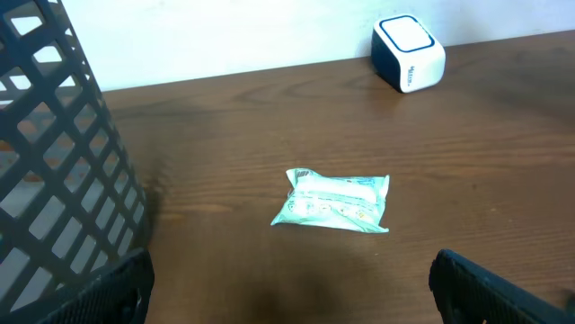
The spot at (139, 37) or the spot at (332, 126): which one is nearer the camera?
The spot at (332, 126).
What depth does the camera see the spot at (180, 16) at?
Roughly 507 mm.
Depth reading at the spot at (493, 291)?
Roughly 66 mm.
